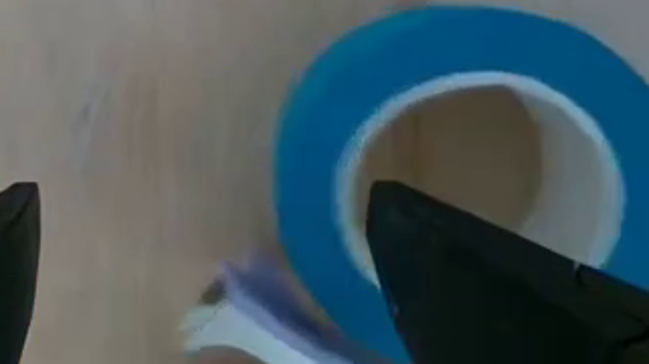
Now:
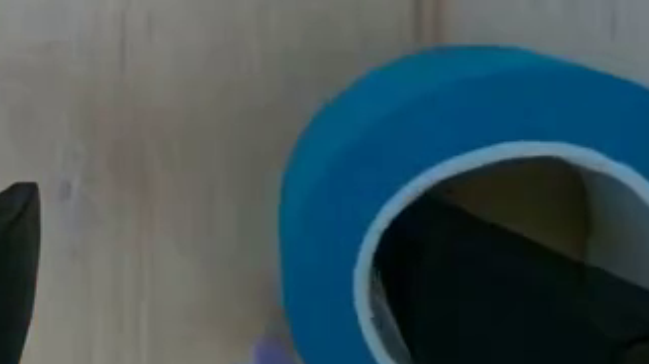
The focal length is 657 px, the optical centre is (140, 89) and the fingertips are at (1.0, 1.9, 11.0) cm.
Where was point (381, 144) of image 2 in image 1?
[363, 68]
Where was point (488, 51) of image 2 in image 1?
[459, 8]
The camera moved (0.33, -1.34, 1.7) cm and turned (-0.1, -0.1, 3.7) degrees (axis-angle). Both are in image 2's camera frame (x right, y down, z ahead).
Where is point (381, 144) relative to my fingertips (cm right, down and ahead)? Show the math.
In image 1: (363, 68)
Lens distortion: small
With the camera's turn undone = (363, 68) rotated by (0.1, 0.1, -3.7) degrees = (362, 52)
Shift in y = 52 - 144 = -92 px
Pixels from centre = 52 - 89 = -37 px
Depth = (focal length * move down - pixels from centre * move ahead) / shift = (657 * (-1.34) - (-37) * 1.7) / (-92) = (-880.38 - (-62.9)) / (-92) = -817.48 / (-92) = 8.9 cm
Right of the camera = (x - centre x) * depth / focal length = (381 - 140) * 8.9 / 657 = 3.3 cm
Down from the camera = (y - centre y) * depth / focal length = (144 - 89) * 8.9 / 657 = 0.7 cm
From the fingertips = (right, down, depth) - fingertips = (3.3, 0.7, 8.9) - (1.0, 1.9, 11.0) = (2.3, -1.2, -2.1) cm
Would closing now pinch that exact spot? maybe
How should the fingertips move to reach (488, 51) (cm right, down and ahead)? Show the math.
In image 1: (459, 8)
Lens distortion: small
With the camera's turn undone = (459, 8) rotated by (0.1, 0.1, -3.7) degrees = (455, -14)
Shift in y = -14 - 51 = -65 px
Pixels from centre = -14 - 89 = -103 px
Depth = (focal length * move down - pixels from centre * move ahead) / shift = (657 * (-1.34) - (-103) * 1.7) / (-65) = (-880.38 - (-175.1)) / (-65) = -705.28 / (-65) = 10.9 cm
Right of the camera = (x - centre x) * depth / focal length = (488 - 140) * 10.9 / 657 = 5.8 cm
Down from the camera = (y - centre y) * depth / focal length = (51 - 89) * 10.9 / 657 = -0.6 cm
From the fingertips = (right, down, depth) - fingertips = (5.8, -0.6, 10.9) - (1.0, 1.9, 11.0) = (4.8, -2.5, -0.1) cm
Would closing now pinch that exact spot? no
